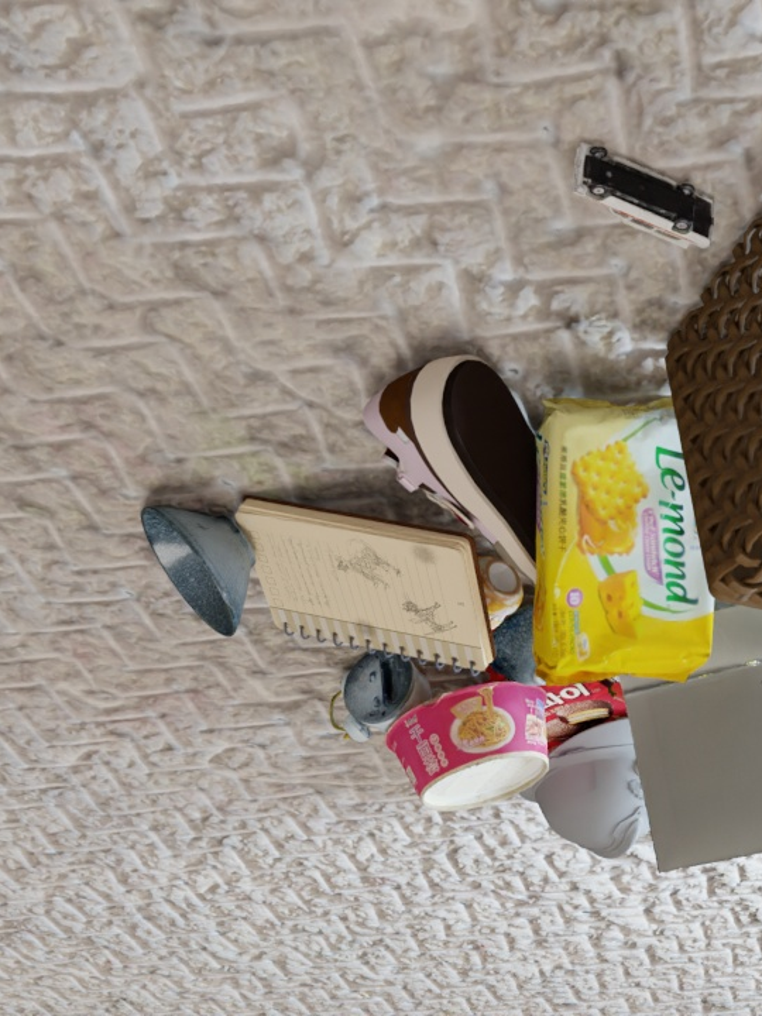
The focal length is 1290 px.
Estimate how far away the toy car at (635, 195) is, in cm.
90.9
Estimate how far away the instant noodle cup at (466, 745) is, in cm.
135.0
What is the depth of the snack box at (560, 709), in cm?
143.6
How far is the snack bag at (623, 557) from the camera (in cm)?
106.7
